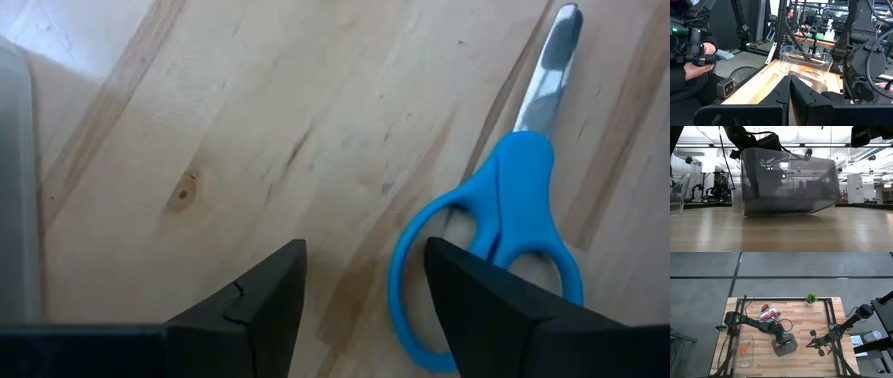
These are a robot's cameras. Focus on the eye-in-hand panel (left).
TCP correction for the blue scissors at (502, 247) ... 1.6 inches right, 0.2 inches up
